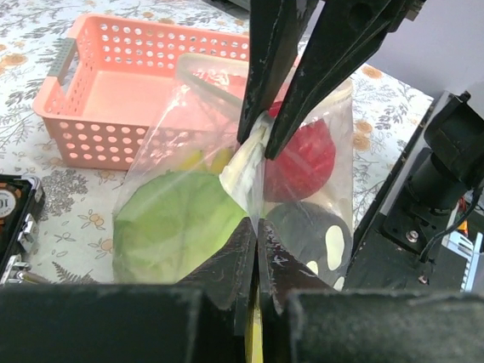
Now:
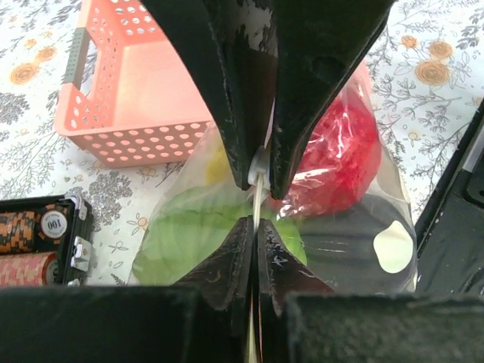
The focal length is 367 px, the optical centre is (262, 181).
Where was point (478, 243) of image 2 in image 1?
[392, 268]
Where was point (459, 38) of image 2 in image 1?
[377, 122]
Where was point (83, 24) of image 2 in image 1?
[74, 36]
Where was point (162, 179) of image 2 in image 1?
[119, 184]
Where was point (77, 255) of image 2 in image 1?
[27, 231]
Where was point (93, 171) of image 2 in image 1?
[48, 166]
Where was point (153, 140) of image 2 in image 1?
[125, 141]
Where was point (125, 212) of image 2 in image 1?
[77, 207]
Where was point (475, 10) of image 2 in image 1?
[388, 106]
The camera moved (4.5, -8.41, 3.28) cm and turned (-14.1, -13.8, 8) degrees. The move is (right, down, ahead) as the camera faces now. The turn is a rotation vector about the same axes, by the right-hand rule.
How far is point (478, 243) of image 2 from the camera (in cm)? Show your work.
Same point in image 1: (392, 268)
Lens distortion: small
Without the rotation = (392, 268) rotated by (14.1, 13.8, -8) degrees = (505, 154)
Shift in y = 154 − 243 = -89 px
Pixels from centre = 154 − 181 = -27 px
Depth = (focal length × move down − pixels from centre × move ahead) / shift = (367 × (-8.41) − (-27) × 3.28) / (-89) = (-3086.47 − (-88.56)) / (-89) = -2997.91 / (-89) = 33.7 cm
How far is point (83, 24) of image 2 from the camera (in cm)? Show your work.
Same point in image 1: (74, 36)
Lens distortion: small
Without the rotation = (74, 36) rotated by (14.1, 13.8, -8) degrees = (135, -36)
Shift in y = -36 − 24 = -60 px
Pixels from centre = -36 − 181 = -217 px
Depth = (focal length × move down − pixels from centre × move ahead) / shift = (367 × (-8.41) − (-217) × 3.28) / (-60) = (-3086.47 − (-711.76)) / (-60) = -2374.71 / (-60) = 39.6 cm
